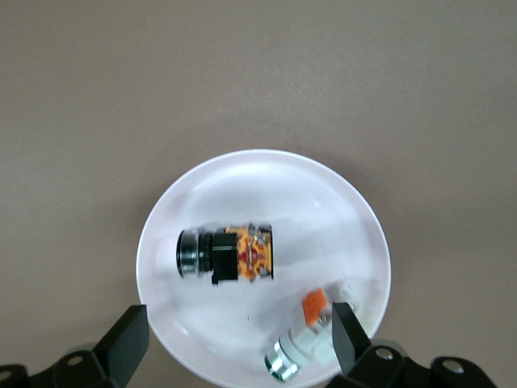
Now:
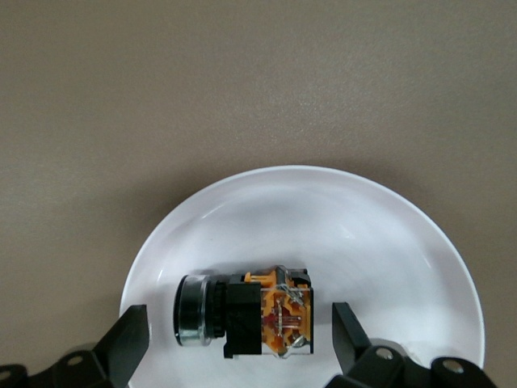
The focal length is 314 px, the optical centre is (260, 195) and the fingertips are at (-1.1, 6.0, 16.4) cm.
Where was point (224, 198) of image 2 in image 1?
[210, 174]
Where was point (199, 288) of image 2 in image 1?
[193, 239]
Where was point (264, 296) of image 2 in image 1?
[239, 240]
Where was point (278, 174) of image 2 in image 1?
[249, 156]
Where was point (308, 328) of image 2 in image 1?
[270, 262]
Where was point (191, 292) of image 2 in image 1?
[187, 241]
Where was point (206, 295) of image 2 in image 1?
[198, 243]
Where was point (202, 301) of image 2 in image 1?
[196, 247]
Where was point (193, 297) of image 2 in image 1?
[189, 244]
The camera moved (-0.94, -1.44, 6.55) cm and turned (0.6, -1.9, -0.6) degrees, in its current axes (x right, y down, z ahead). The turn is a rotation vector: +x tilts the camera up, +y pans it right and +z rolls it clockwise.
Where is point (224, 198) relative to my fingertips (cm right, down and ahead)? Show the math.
In image 1: (210, 174)
Lens distortion: small
Corrected for the turn = (210, 174) rotated by (-0.6, 1.9, 0.6) degrees = (221, 177)
Parallax in y = 177 - 198 = -21 px
Pixels from centre = 177 - 195 = -18 px
Depth = (focal length * move down - pixels from centre * move ahead) / parallax = (314 * (-1.44) - (-18) * 6.55) / (-21) = (-452.16 - (-117.9)) / (-21) = -334.26 / (-21) = 15.9 cm
Right of the camera = (x - centre x) * depth / focal length = (224 - 260) * 15.9 / 314 = -1.8 cm
Down from the camera = (y - centre y) * depth / focal length = (198 - 195) * 15.9 / 314 = 0.2 cm
From the fingertips = (right, down, depth) - fingertips = (-1.8, 0.2, 15.9) - (-1.1, 6.0, 16.4) = (-0.7, -5.8, -0.5) cm
Between the fingers? no
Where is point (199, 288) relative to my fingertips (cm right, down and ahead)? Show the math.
In image 1: (193, 239)
Lens distortion: small
Corrected for the turn = (193, 239) rotated by (-0.6, 1.9, 0.6) degrees = (203, 241)
Parallax in y = 241 - 288 = -47 px
Pixels from centre = 241 - 195 = 46 px
Depth = (focal length * move down - pixels from centre * move ahead) / parallax = (314 * (-1.44) - 46 * 6.55) / (-47) = (-452.16 - 301.3) / (-47) = -753.46 / (-47) = 16.0 cm
Right of the camera = (x - centre x) * depth / focal length = (199 - 260) * 16.0 / 314 = -3.1 cm
Down from the camera = (y - centre y) * depth / focal length = (288 - 195) * 16.0 / 314 = 4.7 cm
From the fingertips = (right, down, depth) - fingertips = (-3.1, 4.7, 16.0) - (-1.1, 6.0, 16.4) = (-2.0, -1.3, -0.4) cm
Between the fingers? maybe
